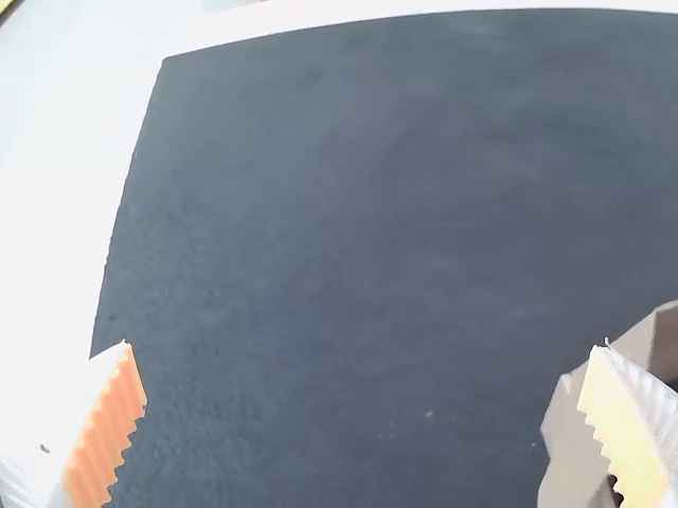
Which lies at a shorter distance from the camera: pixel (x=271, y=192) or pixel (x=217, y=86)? Pixel (x=271, y=192)
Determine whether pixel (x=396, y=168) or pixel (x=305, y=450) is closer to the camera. Pixel (x=305, y=450)
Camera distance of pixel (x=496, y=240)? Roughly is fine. Approximately 20 inches
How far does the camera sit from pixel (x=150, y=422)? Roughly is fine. Approximately 17 inches
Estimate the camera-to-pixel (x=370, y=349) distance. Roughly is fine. Approximately 18 inches
